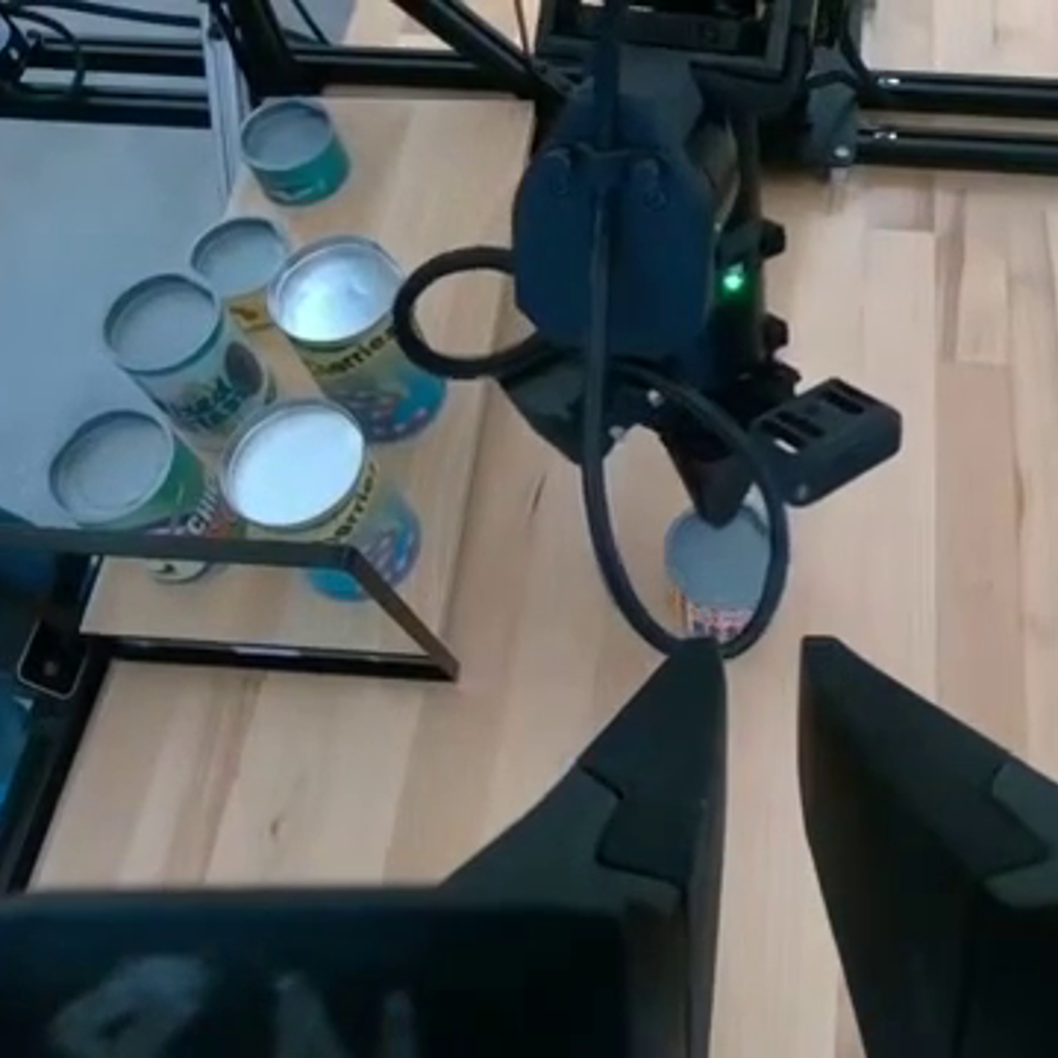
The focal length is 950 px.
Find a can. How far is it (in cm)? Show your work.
Pixel: (342, 277)
Edge pixels: (307, 248), (424, 424)
Apparent size = sqrt((424 - 307)^2 + (424 - 248)^2) = 211 px
Actual size: about 11.2 cm
Distance = focal length * actual size / apparent size = 950 * 11.2 / 211 = 50.4 cm
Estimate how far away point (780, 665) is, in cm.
53.5
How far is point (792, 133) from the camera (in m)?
0.67
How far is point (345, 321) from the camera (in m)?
0.47
